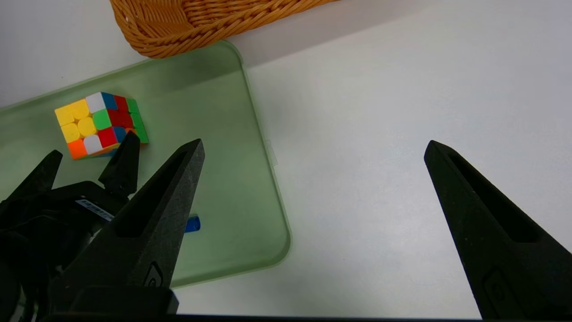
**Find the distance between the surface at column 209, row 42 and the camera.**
The depth is 25 cm.

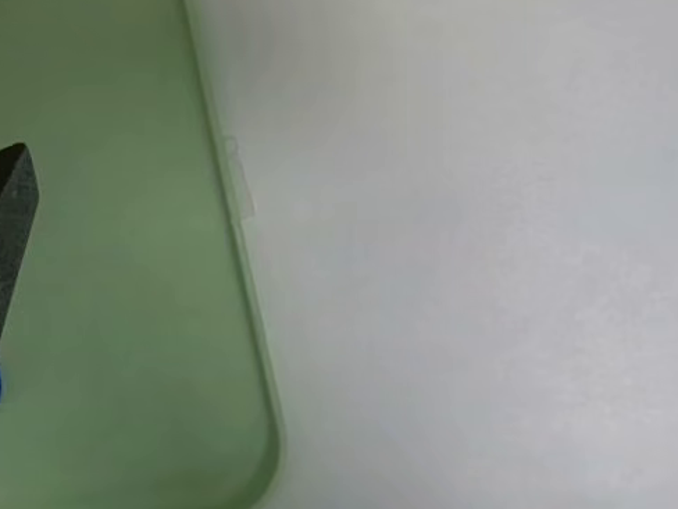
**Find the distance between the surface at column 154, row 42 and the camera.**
The depth is 33 cm.

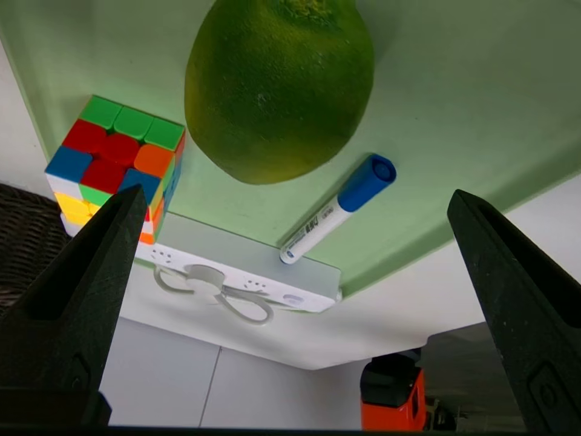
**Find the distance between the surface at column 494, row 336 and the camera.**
The depth is 10 cm.

